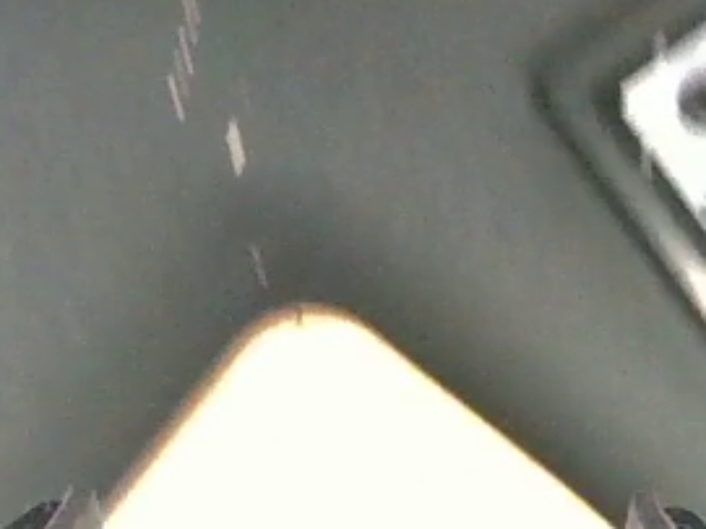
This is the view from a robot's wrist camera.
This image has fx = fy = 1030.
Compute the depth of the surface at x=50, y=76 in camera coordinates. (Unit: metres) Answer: 0.263 metres.
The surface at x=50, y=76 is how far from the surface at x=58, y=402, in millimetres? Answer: 84 millimetres.
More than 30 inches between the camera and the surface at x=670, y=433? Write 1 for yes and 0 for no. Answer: 0
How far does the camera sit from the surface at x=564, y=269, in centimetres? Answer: 27.4 centimetres.
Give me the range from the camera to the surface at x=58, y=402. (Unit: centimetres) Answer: 26.1 centimetres.
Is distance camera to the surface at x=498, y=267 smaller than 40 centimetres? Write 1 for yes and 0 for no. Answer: 1
